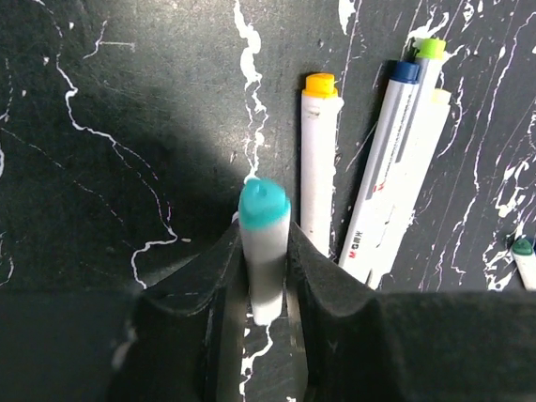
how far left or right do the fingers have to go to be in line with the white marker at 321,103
right: 2.0 centimetres
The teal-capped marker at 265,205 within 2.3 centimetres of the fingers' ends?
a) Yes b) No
b)
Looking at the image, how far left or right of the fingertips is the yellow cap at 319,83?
right: 1.9 centimetres
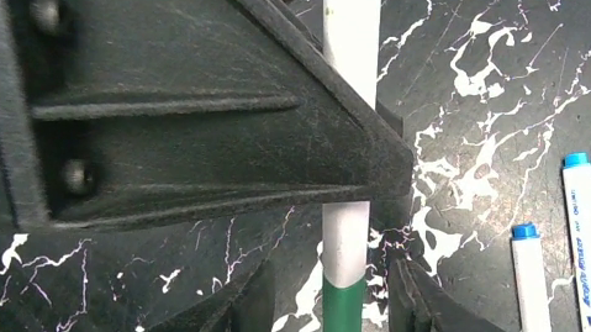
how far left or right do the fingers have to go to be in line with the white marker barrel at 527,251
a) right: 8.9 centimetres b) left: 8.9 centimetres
a)
